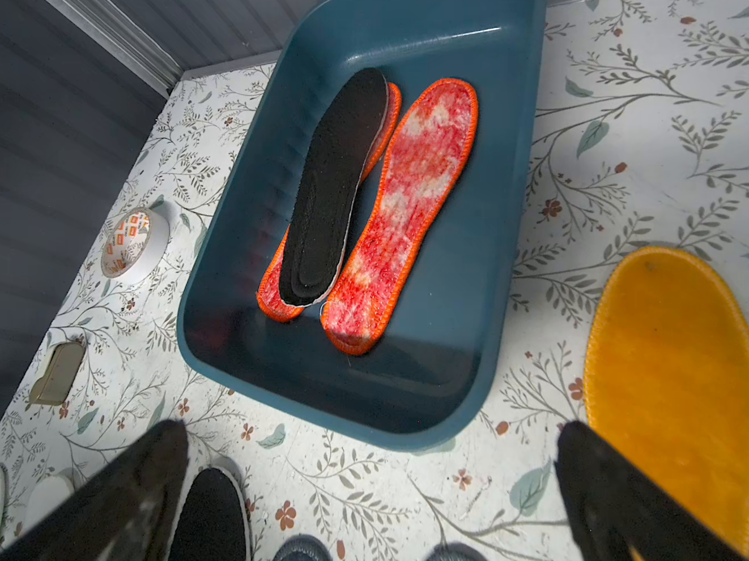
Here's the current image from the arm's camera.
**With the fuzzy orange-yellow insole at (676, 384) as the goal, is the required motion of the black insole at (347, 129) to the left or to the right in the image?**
right

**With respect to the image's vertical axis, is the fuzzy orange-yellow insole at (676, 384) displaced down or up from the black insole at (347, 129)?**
down

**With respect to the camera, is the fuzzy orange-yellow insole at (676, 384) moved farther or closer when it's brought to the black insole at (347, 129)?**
farther

